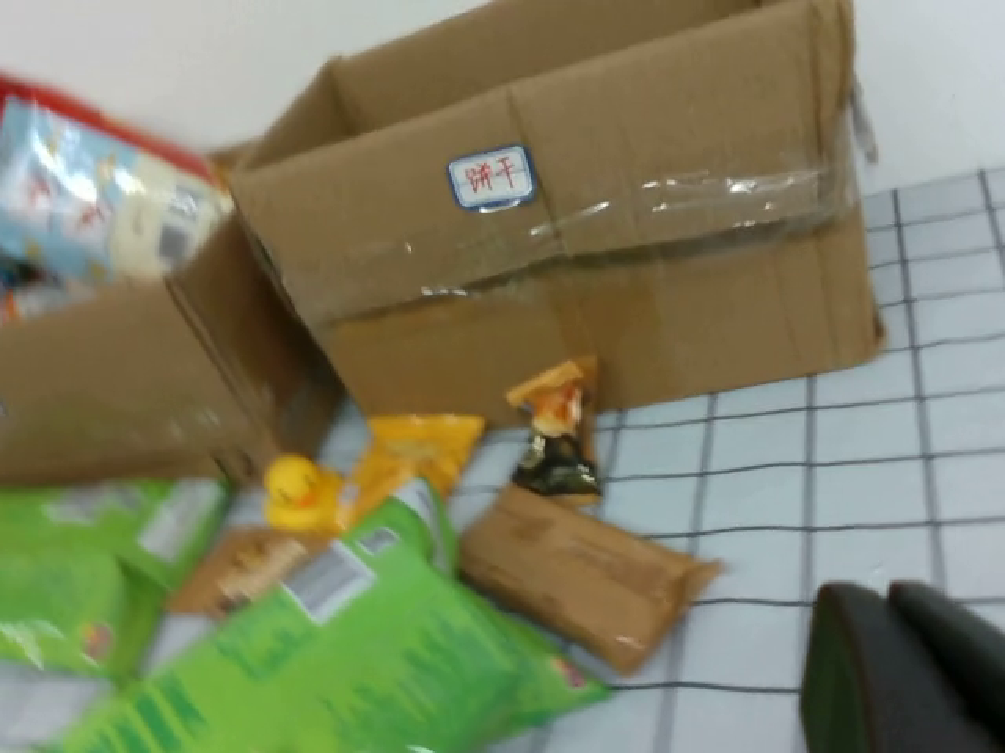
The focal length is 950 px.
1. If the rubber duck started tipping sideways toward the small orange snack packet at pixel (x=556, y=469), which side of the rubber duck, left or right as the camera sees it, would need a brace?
right
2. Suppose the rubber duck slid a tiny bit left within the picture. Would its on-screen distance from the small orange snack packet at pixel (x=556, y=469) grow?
yes
